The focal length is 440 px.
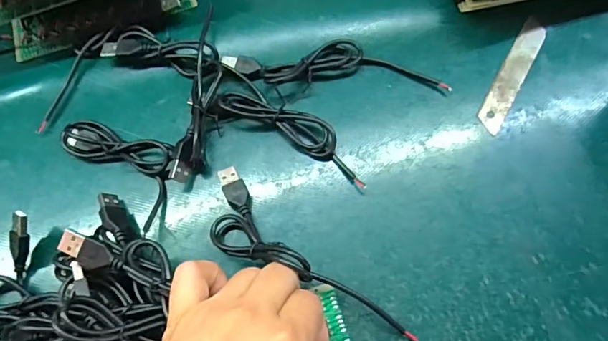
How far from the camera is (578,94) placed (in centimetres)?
29.8

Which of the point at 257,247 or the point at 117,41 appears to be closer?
the point at 257,247

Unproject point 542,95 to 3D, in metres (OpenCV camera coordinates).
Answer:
(0.163, -0.051, 0.298)

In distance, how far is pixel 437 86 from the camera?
305mm

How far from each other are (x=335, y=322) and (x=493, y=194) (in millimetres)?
128

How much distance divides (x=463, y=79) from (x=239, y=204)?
7.04 inches

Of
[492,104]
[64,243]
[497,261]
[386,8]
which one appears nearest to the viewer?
[64,243]

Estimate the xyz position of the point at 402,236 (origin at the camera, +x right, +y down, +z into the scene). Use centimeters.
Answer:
(6.2, 4.1, 27.3)

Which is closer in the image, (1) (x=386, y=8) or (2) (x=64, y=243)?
(2) (x=64, y=243)

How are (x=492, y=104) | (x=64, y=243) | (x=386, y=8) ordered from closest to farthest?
(x=64, y=243) → (x=492, y=104) → (x=386, y=8)

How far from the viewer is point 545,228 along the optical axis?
267 millimetres

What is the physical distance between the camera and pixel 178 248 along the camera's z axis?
0.272 meters

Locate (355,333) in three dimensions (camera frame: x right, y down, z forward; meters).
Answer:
(0.029, 0.094, 0.251)

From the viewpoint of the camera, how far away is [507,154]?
11.23 inches

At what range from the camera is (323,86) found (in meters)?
0.311

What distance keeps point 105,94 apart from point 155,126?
4.7cm

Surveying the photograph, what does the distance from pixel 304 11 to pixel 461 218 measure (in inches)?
7.52

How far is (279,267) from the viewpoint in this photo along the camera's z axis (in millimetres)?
230

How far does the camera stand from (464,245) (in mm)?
267

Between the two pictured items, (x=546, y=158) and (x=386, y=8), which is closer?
(x=546, y=158)

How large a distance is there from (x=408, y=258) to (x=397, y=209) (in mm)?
31

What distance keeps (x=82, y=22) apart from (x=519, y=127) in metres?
0.334

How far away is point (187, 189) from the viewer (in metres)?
0.294
